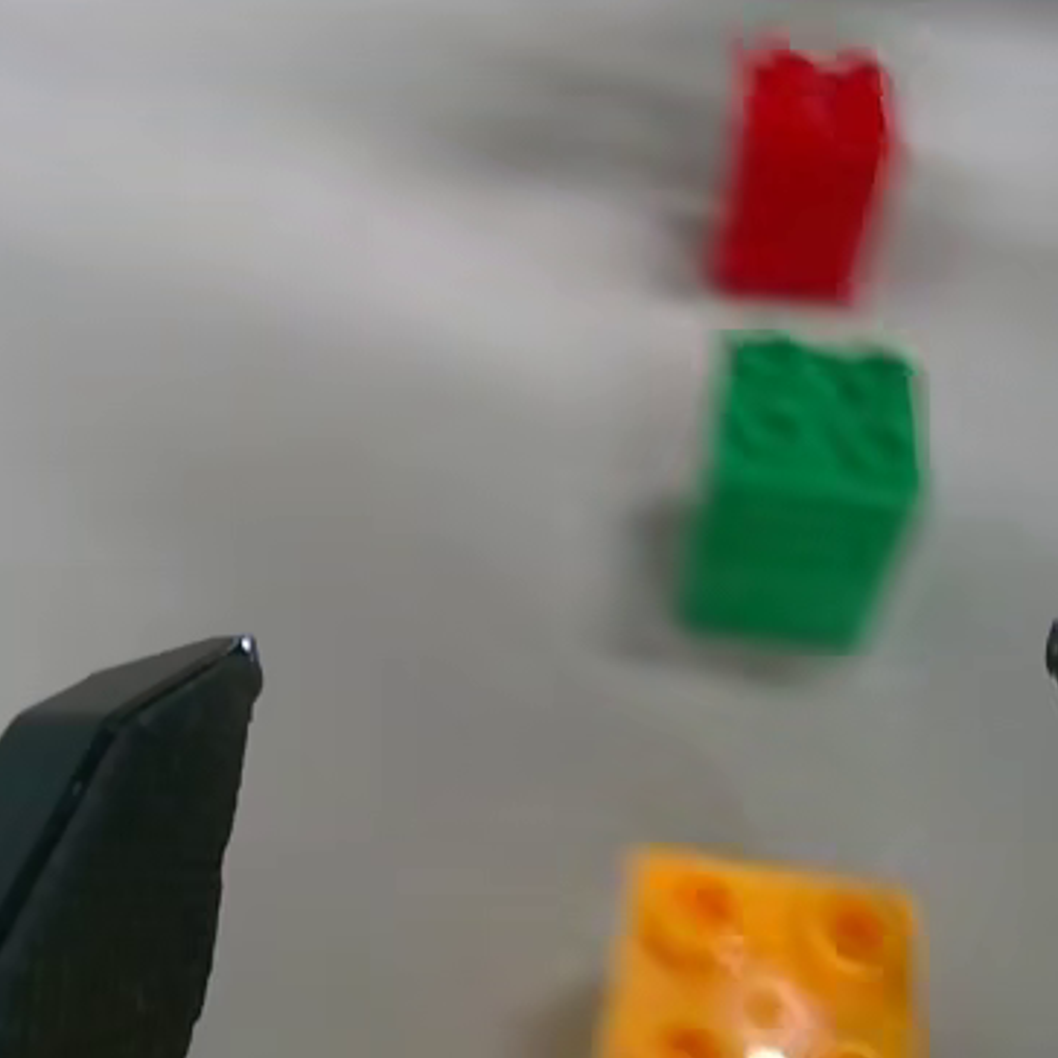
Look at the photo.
Side to side, the width of the red cube at (811,155) is about 1.1in.
The real width of the green cube at (811,479) is roughly 1.2in.
Judging from the image, the red cube at (811,155) is about 1.7in long.
In real life, the green cube at (811,479) is about 1.8in long.
